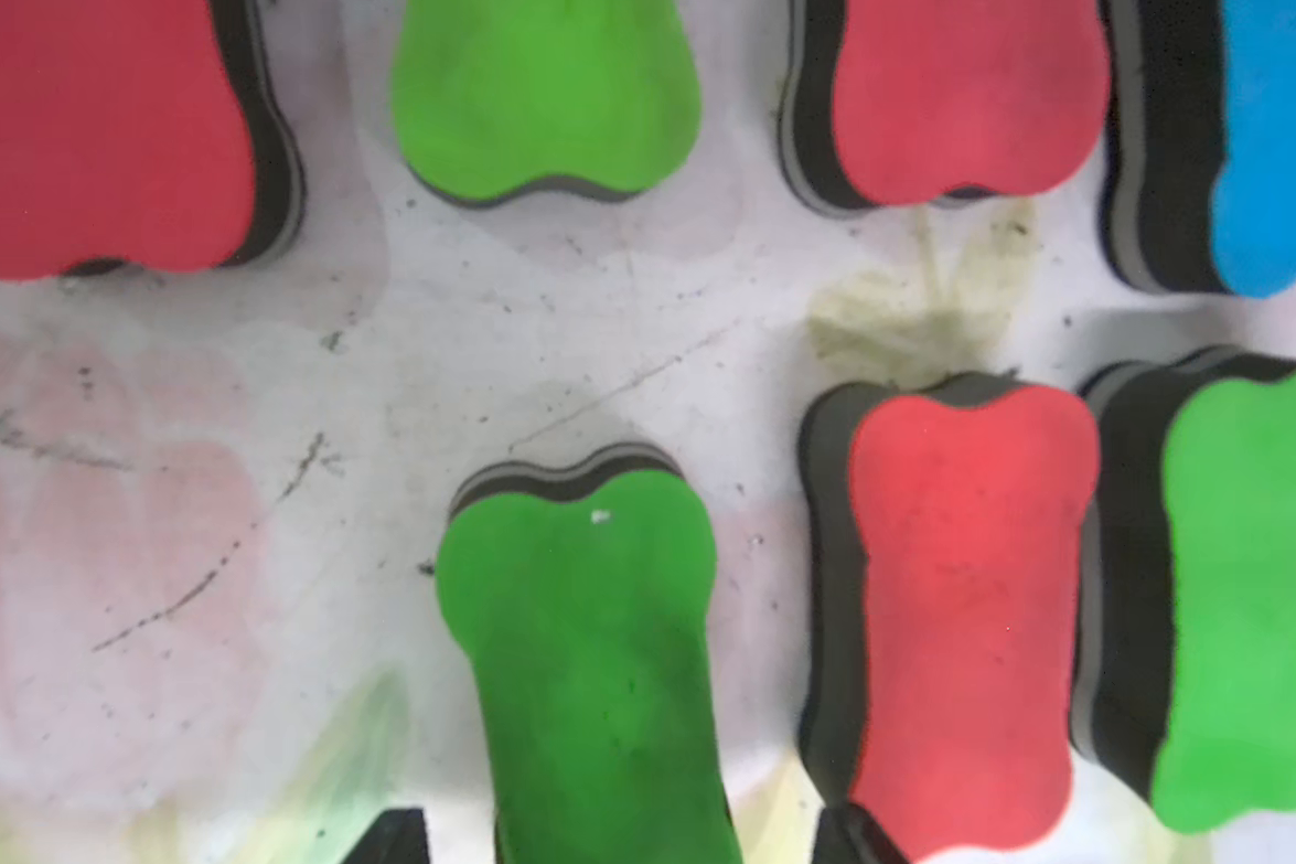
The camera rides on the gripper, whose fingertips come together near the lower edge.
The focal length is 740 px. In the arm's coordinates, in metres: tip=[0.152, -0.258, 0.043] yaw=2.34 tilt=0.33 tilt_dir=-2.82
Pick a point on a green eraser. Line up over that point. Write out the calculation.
Green eraser: pixel (598, 702)
Where the gripper would land: (606, 776)
Gap right in the picture ≈ -0.002 m
Gap up in the picture ≈ 0.011 m
Picture right, in the arm's axes = (cos(yaw), sin(yaw)) = (cos(2.34), sin(2.34)) = (-0.696, 0.718)
Picture up, in the arm's axes = (-sin(yaw), cos(yaw)) = (-0.718, -0.696)
Move = gap right × picture right + gap up × picture up = -0.002 × (-0.696, 0.718) + 0.011 × (-0.718, -0.696) = (-0.007, -0.009) m
Goal = tip + move = (0.152, -0.258) + (-0.007, -0.009) = (0.145, -0.267) m
Distance to move = √((-0.007)² + (-0.009)²) = 0.011 m
Lined up before moving (within 0.02 m)? 0.011 < 0.02, so yes
